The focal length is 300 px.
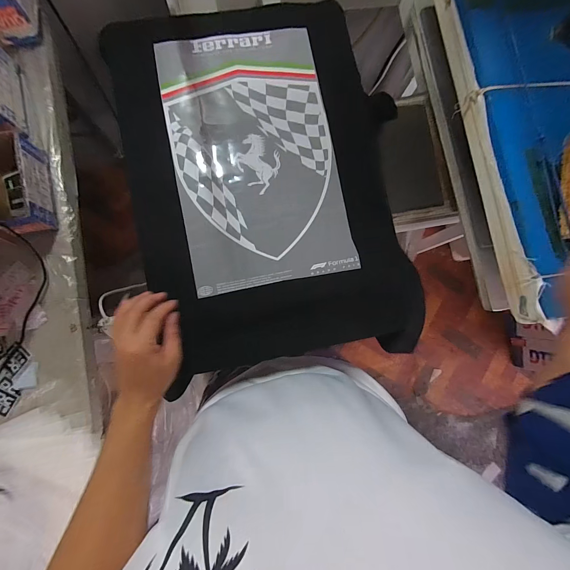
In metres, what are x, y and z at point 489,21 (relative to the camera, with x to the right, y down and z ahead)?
(0.282, -0.362, 0.406)

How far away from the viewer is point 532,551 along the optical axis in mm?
162

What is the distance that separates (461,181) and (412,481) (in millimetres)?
513

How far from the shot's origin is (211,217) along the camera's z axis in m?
0.47

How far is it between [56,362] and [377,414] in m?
0.58

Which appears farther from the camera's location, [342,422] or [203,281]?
[203,281]

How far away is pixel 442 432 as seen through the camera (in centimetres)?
141.7

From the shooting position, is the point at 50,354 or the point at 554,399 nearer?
the point at 554,399

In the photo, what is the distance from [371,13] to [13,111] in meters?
1.01

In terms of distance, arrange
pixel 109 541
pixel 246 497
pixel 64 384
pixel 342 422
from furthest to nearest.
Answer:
pixel 64 384
pixel 109 541
pixel 342 422
pixel 246 497

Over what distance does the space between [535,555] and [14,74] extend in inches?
37.75

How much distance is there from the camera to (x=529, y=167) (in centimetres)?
38.4

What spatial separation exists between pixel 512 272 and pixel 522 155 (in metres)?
0.15

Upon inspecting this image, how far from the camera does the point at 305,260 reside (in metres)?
0.47

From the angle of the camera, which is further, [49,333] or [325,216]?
[49,333]

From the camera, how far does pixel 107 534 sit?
31.6cm

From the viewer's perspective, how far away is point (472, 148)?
42.9 cm

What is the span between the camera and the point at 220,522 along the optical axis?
19.2 cm

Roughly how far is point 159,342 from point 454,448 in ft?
5.07

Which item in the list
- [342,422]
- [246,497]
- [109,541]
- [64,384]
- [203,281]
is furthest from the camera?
[64,384]

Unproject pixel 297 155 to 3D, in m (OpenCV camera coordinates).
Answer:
(0.020, -0.213, 0.485)

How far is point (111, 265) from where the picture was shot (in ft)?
3.85

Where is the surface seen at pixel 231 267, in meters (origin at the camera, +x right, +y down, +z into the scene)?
(-0.084, -0.027, 0.462)
